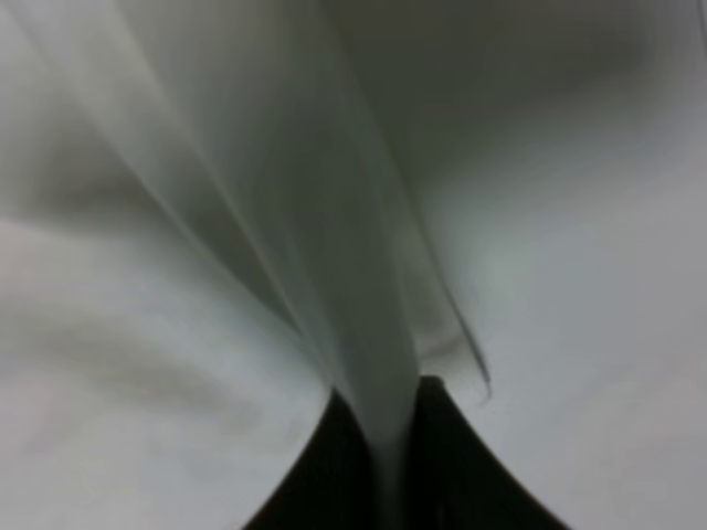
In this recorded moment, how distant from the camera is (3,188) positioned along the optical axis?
0.381ft

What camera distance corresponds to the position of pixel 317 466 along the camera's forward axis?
92 millimetres

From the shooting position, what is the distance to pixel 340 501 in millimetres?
84

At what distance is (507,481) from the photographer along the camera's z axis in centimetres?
8.8

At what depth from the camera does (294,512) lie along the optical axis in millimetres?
82
